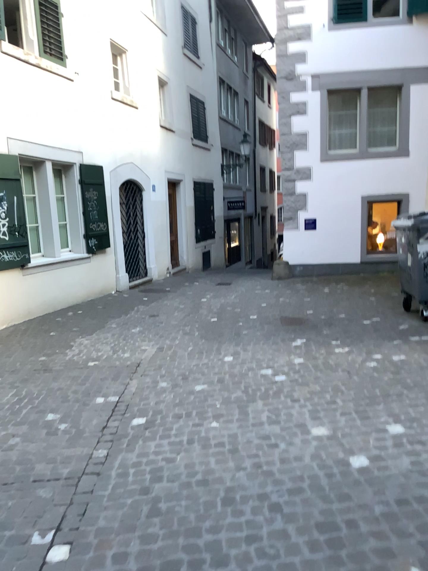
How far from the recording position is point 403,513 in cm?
213

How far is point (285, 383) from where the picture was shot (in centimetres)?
394

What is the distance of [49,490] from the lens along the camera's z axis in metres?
2.64

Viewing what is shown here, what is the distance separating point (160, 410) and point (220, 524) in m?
1.56

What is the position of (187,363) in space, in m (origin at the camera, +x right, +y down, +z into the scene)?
(-0.26, 0.86, 4.82)

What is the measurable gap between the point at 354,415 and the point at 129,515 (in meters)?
1.63

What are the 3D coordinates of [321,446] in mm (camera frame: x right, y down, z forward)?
(645, 996, 2824)

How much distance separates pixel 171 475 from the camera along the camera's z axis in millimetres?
2699

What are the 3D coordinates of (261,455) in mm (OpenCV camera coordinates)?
(283, 1040, 2799)

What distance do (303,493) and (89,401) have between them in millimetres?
2207

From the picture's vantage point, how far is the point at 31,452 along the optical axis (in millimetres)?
3123

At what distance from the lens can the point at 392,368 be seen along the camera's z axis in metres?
3.99

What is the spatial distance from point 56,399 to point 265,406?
6.00ft

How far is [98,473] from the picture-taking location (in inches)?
111

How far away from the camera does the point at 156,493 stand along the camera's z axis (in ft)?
8.30

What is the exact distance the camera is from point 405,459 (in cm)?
256
